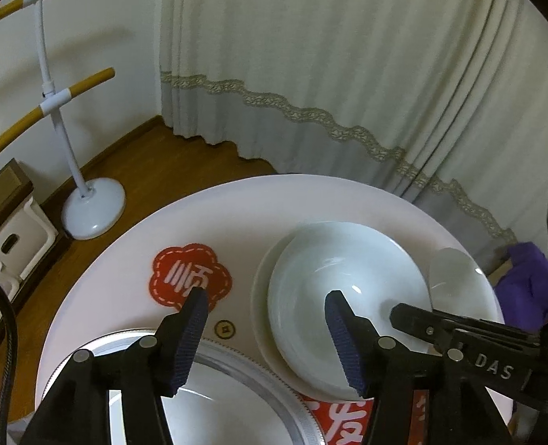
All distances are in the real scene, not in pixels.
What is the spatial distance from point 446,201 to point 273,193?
1049 mm

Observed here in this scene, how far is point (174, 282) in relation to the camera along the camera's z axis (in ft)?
0.733

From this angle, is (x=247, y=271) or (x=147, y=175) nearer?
(x=247, y=271)

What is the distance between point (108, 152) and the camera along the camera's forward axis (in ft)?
4.151

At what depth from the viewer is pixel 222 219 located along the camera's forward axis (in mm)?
279

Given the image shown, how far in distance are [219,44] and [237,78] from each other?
0.677 feet

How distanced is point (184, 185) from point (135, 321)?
114.2 centimetres

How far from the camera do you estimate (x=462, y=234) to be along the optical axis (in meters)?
1.009

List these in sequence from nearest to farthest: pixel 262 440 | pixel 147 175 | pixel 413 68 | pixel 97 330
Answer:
pixel 262 440 → pixel 97 330 → pixel 413 68 → pixel 147 175

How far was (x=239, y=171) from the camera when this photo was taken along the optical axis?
1.355 m

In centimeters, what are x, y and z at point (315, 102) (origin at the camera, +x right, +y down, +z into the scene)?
(18.2, -52.3, 97.8)

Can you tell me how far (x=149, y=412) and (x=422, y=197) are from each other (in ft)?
4.023

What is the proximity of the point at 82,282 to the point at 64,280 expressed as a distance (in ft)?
3.370

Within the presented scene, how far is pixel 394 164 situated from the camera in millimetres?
1009

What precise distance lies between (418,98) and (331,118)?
1.296 feet

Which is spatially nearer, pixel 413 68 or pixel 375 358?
pixel 375 358

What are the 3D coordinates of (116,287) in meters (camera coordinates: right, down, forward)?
(-0.158, 0.065, 0.206)

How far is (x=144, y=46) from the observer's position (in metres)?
1.058

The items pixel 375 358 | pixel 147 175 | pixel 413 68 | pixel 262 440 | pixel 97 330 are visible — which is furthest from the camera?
pixel 147 175

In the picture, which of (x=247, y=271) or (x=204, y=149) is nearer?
(x=247, y=271)

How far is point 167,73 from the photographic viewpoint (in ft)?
3.854

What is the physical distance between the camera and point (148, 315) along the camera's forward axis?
198 mm

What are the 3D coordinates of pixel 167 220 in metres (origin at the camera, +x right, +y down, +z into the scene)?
(-0.121, -0.003, 0.264)
